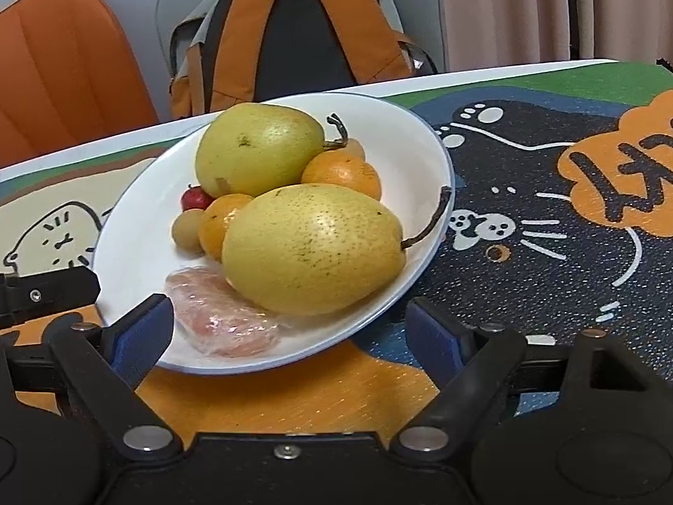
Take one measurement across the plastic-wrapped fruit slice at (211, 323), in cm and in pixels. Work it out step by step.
Physical size ~ 3.3 cm
Endpoints: (194, 348), (235, 291)
Size in pixels = sqrt((235 - 194)**2 + (348 - 291)**2) = 70 px
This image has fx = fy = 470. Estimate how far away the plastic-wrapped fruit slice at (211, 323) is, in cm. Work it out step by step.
Distance = focal length * physical size / size in pixels = 470 * 3.3 / 70 = 22.2 cm
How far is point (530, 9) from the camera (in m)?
1.255
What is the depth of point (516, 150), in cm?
27.4
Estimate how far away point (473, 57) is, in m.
1.416
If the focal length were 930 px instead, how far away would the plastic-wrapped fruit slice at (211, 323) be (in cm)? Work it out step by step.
Distance = focal length * physical size / size in pixels = 930 * 3.3 / 70 = 43.8 cm
